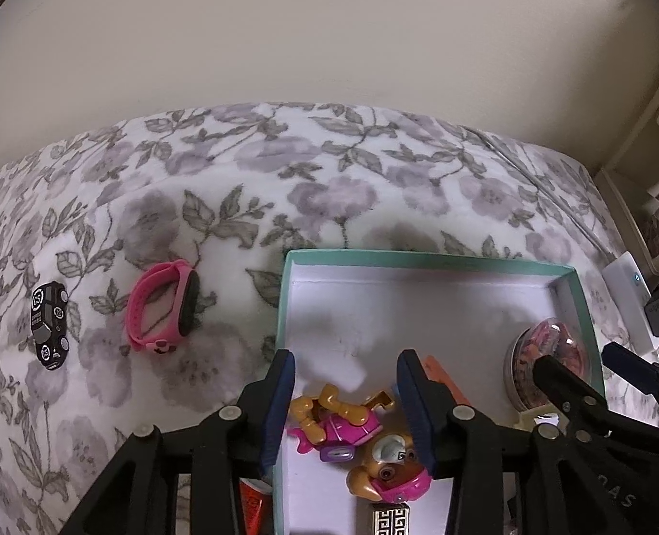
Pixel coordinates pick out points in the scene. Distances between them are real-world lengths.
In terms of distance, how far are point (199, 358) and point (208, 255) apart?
7.5 centimetres

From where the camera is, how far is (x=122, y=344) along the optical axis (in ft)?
0.550

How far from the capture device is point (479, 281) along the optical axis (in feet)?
0.661

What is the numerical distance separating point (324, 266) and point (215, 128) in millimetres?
217

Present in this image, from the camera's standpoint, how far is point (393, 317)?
0.187m

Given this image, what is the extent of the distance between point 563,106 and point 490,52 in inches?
6.03

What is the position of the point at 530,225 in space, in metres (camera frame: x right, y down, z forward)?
(0.198, -0.044, 0.243)

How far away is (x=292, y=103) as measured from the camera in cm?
31.0

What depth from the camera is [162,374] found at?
16.1 centimetres

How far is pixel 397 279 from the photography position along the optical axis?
0.654ft

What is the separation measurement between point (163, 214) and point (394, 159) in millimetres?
216

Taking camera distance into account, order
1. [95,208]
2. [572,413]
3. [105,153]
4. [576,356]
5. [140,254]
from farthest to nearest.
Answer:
[105,153] → [95,208] → [140,254] → [576,356] → [572,413]

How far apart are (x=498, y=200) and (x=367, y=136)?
0.147 meters

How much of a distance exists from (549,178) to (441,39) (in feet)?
0.721

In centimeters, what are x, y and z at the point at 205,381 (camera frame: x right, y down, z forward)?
(-7.8, 7.0, 16.3)

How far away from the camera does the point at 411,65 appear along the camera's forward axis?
0.281 meters

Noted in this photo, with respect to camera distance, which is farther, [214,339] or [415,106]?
[415,106]

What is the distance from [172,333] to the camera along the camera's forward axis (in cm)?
16.0

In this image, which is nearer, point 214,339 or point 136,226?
point 214,339

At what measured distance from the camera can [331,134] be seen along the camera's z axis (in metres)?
0.281

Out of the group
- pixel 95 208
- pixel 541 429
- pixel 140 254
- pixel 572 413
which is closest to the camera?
pixel 541 429

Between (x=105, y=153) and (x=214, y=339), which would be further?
(x=105, y=153)

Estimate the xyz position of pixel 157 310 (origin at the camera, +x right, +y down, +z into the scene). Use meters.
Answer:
(-0.122, 0.029, 0.183)
